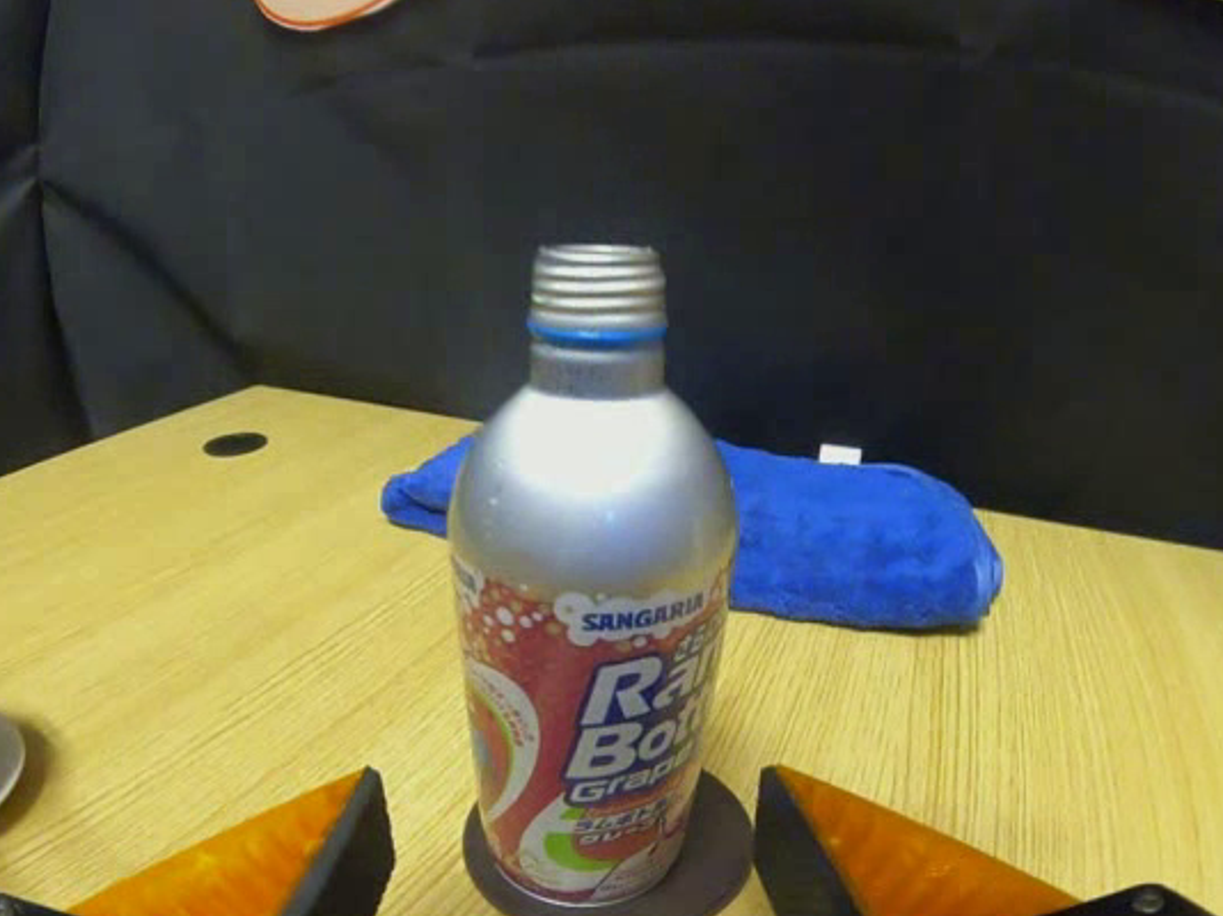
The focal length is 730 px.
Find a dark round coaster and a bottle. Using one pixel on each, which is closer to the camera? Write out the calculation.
Dark round coaster: pixel (704, 882), depth ~ 17.9 cm
Bottle: pixel (592, 520), depth ~ 11.9 cm
Depths: 11.9 < 17.9
Closer to the camera: bottle
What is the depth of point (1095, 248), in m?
0.31
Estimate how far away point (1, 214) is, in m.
0.51
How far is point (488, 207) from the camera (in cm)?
45.7
